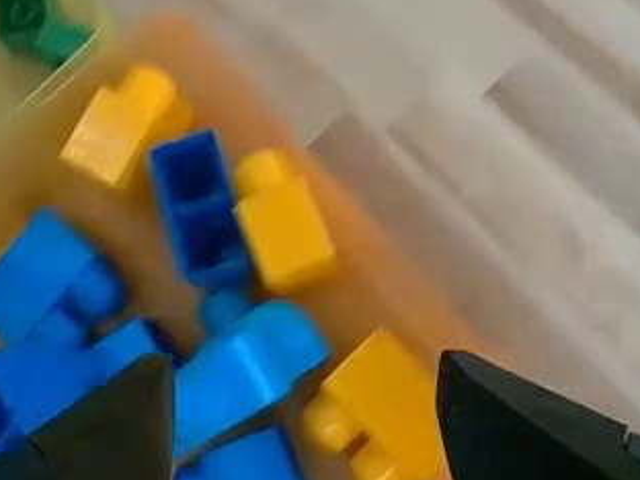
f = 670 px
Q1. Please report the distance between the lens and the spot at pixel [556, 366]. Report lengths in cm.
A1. ~33.2 centimeters.

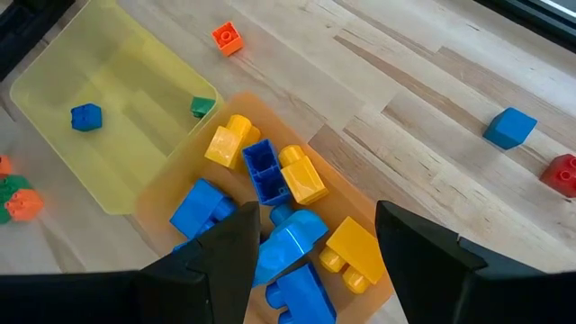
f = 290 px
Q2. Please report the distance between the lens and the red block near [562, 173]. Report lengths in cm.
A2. ~29.2 centimeters.

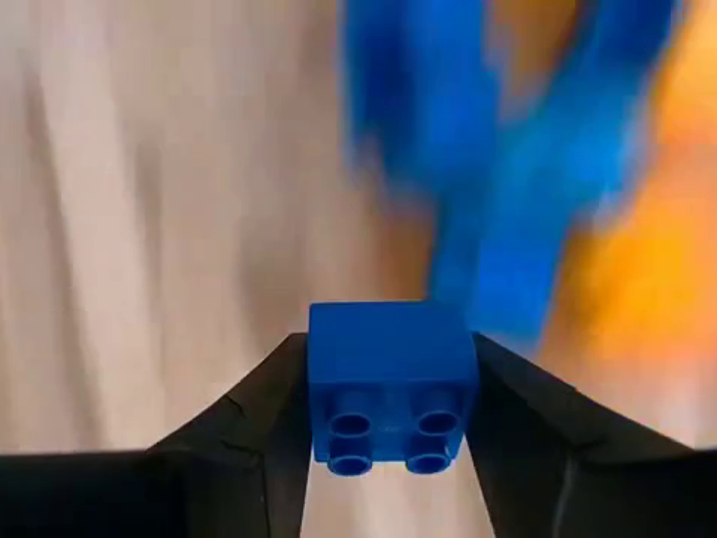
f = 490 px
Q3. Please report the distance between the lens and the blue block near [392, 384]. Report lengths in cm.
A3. ~8.4 centimeters.

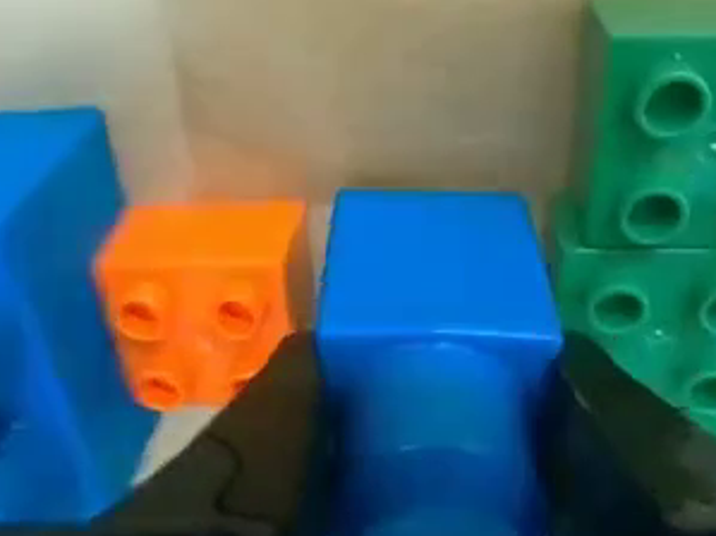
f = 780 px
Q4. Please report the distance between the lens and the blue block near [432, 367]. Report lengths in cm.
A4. ~9.2 centimeters.

